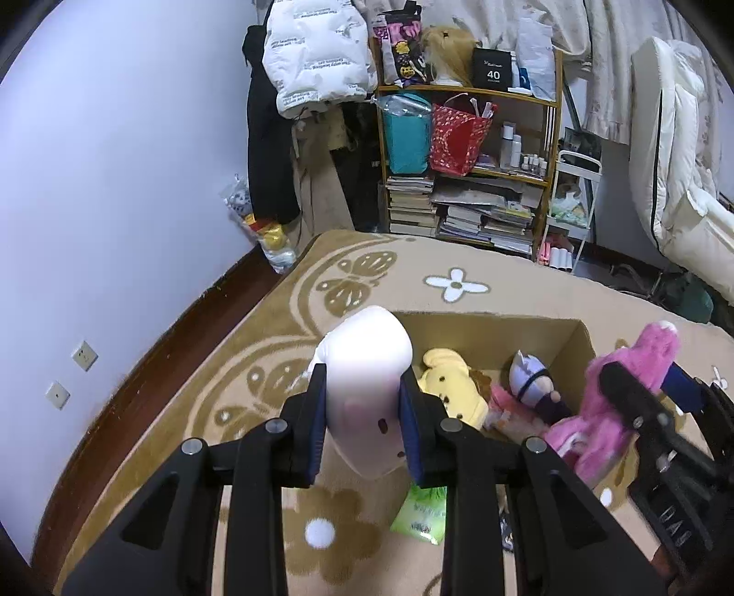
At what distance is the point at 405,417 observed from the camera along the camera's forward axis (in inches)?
3.61

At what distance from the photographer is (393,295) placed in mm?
481

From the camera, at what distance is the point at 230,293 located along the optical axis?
48.93 inches

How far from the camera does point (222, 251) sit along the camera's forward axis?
3.804ft

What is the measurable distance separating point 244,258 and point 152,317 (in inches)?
21.18

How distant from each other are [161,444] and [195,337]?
905mm

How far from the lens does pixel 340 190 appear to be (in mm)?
1114

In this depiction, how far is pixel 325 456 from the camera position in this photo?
0.295 meters

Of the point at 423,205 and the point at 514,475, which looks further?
the point at 423,205

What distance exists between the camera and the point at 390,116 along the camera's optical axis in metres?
0.865

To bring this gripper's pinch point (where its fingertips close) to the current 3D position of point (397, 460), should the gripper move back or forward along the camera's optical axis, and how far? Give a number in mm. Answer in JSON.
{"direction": "back", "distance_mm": 23}

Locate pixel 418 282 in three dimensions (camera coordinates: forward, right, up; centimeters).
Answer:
(50.1, 9.8, 3.1)

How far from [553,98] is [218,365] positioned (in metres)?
1.239

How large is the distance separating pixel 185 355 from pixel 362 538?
110.7 centimetres

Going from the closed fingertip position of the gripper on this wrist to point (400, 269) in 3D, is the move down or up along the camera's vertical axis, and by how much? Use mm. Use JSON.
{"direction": "up", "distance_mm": 92}

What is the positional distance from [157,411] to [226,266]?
0.724 meters

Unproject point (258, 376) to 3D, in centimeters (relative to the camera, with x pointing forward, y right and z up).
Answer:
(39.4, -15.6, -11.6)

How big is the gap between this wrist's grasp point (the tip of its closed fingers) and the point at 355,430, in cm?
3.4

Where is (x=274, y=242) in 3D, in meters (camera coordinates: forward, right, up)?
(1.183, -0.390, 0.250)

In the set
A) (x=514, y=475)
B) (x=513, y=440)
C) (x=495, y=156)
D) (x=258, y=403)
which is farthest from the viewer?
(x=495, y=156)

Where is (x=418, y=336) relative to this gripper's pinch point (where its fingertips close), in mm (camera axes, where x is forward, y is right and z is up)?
(188, 63, -7)

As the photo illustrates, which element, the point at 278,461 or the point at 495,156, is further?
the point at 495,156

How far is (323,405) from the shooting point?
98mm

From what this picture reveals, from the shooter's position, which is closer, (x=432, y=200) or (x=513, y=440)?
(x=513, y=440)

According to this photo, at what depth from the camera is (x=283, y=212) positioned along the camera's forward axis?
108.7 centimetres

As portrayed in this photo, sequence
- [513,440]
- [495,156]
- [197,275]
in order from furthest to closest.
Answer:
[197,275] → [495,156] → [513,440]

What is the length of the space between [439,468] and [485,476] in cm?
1.4
